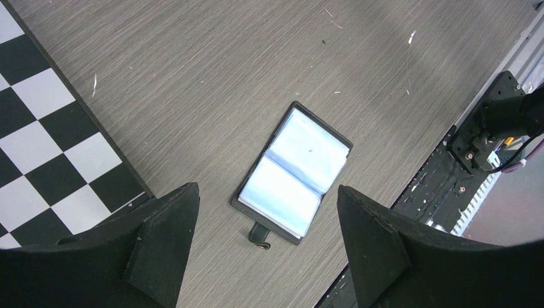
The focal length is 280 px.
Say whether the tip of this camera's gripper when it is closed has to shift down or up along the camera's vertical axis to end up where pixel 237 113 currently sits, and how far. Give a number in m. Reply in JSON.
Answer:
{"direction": "up", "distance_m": 0.069}

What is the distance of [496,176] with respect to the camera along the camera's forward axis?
1.553 feet

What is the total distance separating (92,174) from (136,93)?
10.3 cm

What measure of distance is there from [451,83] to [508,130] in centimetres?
11.1

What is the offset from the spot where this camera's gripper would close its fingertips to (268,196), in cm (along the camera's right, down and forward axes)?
(-0.1, 3.2, 18.7)

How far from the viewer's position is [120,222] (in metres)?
0.09

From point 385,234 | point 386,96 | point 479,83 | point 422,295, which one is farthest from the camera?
point 479,83

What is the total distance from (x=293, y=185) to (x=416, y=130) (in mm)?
226

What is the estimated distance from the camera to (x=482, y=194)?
461mm

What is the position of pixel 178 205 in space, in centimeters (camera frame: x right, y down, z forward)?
(-3.9, 2.1, 11.7)

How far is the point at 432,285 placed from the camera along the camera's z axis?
0.205 feet

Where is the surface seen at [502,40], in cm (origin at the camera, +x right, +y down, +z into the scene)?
(42.2, -20.8, 50.2)

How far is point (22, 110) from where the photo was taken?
24.6 cm

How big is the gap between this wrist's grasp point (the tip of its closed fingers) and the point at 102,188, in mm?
195

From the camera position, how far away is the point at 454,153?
439mm

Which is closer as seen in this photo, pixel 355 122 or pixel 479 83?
pixel 355 122

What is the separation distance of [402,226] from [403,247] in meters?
0.01

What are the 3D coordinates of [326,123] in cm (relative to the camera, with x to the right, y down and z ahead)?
(7.4, -4.2, 37.8)

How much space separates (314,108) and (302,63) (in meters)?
0.06

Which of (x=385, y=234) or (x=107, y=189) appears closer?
(x=385, y=234)

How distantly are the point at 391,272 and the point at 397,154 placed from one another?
1.206ft

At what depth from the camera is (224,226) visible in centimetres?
33.2

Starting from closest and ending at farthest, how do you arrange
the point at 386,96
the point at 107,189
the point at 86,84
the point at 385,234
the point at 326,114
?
1. the point at 385,234
2. the point at 107,189
3. the point at 86,84
4. the point at 326,114
5. the point at 386,96

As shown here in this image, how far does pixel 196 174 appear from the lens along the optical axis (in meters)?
0.33

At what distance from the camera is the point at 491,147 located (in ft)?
1.50

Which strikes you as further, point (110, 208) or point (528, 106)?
point (528, 106)

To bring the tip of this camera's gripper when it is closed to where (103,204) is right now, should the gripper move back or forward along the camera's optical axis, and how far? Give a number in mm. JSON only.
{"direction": "forward", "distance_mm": 113}
